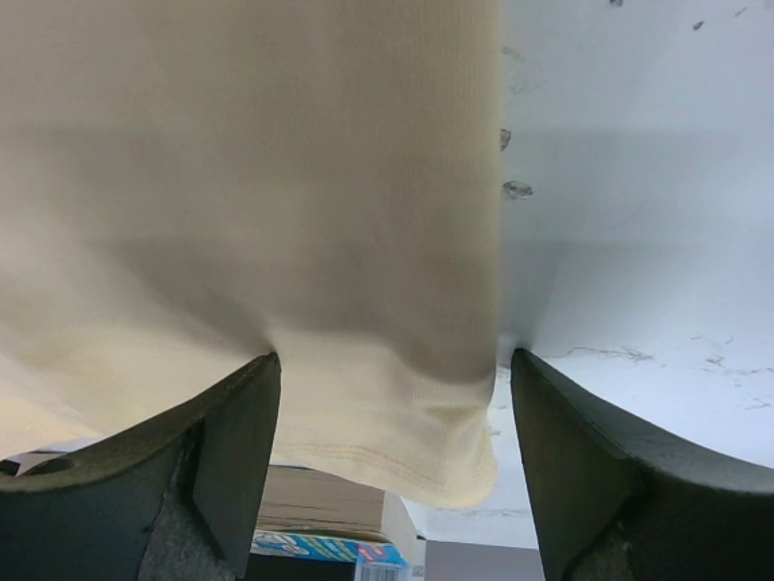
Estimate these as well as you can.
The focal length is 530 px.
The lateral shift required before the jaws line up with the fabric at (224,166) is 3.0 centimeters to the left.
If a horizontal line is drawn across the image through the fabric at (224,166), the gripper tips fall below it.
